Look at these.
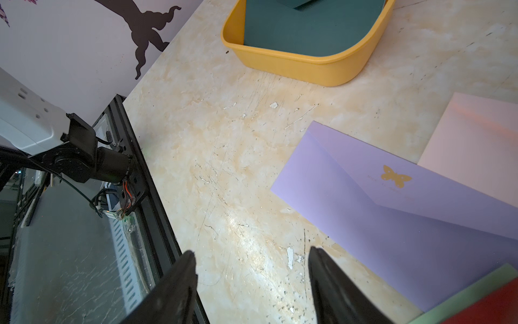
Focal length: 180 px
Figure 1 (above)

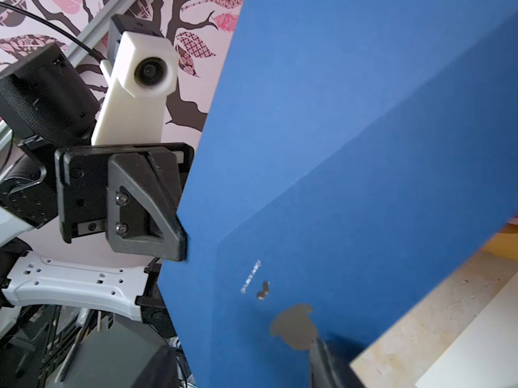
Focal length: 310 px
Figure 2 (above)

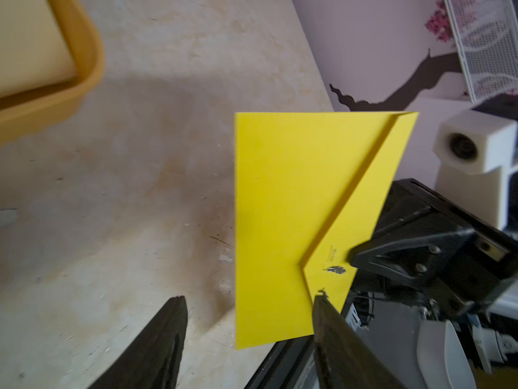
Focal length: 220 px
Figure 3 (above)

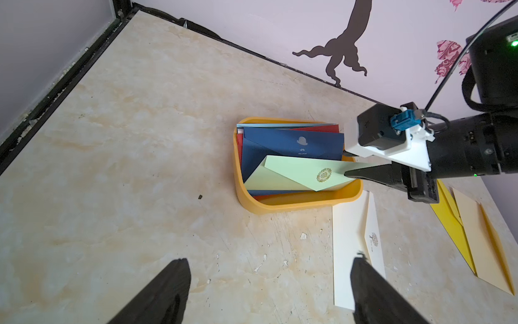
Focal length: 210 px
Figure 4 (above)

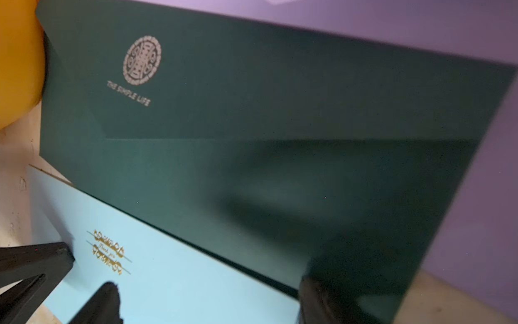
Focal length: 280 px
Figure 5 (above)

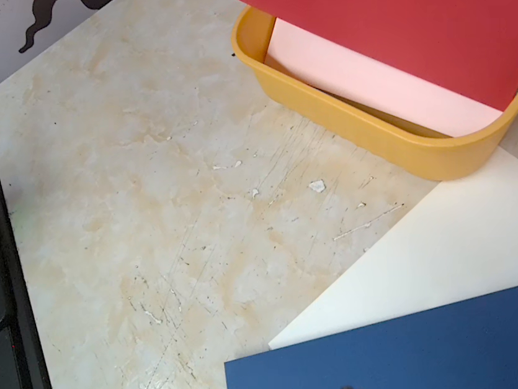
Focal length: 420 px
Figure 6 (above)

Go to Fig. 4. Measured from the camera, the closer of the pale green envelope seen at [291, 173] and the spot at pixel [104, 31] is the pale green envelope seen at [291, 173].
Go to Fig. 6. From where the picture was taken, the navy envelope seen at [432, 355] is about 262 mm away.
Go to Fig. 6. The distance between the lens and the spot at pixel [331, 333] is 292 mm.
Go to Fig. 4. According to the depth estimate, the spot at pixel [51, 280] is 255 mm from the camera.
